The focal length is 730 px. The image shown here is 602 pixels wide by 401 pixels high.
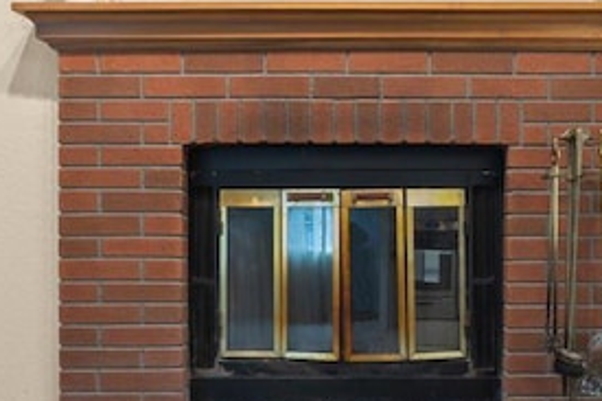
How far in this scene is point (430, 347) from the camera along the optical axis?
6.65 feet

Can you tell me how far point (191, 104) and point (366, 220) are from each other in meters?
0.57

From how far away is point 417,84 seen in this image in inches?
77.5

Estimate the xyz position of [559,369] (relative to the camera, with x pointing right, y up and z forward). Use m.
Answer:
(0.64, -0.42, 1.73)

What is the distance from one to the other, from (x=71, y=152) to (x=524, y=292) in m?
1.28

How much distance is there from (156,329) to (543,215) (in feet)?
3.59

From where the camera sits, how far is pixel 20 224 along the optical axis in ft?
6.74

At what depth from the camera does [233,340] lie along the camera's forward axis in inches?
81.8

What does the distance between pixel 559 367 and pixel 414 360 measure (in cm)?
43

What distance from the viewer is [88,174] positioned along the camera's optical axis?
202cm

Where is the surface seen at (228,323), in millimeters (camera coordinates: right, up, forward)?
(-202, -352, 2084)

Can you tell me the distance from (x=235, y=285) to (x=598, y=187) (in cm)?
104

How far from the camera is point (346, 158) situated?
2.05m

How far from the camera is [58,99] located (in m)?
2.06

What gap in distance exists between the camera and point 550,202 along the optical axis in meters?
1.88

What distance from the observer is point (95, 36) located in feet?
6.51

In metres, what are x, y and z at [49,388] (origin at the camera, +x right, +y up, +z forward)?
(-0.69, -0.52, 2.04)

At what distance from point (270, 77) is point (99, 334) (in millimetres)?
830
